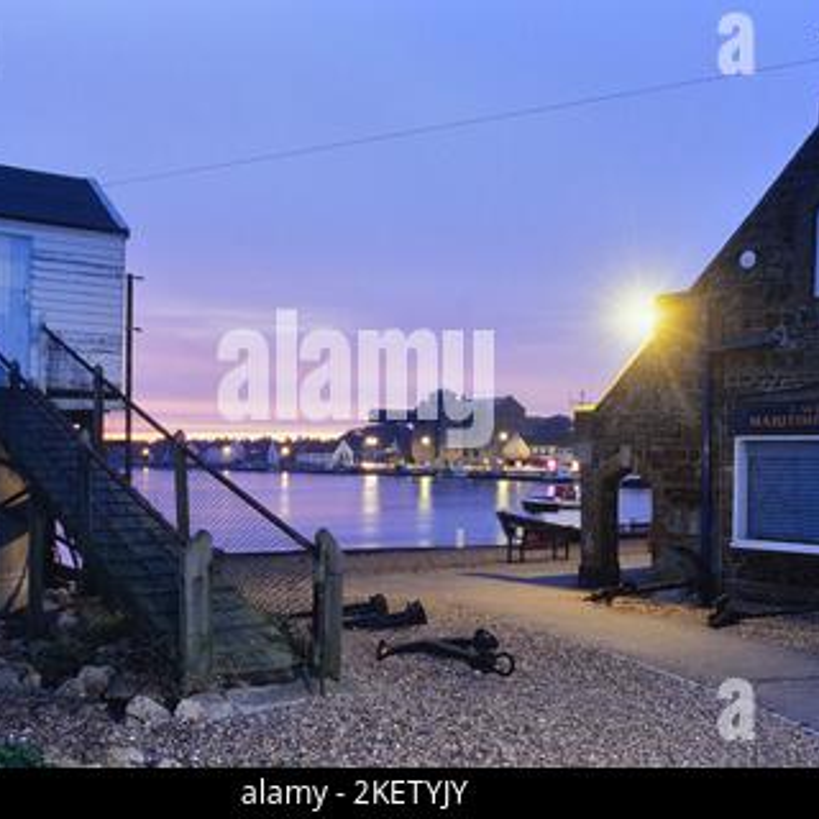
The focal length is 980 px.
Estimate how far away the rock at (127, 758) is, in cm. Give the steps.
Edges: (105, 757), (145, 757)
Physical span ≈ 32.4 cm
Span in pixels = 145 - 105 = 40 px
Depth = focal length * physical span / span in pixels = 980 * 32.4 / 40 = 793.8 cm
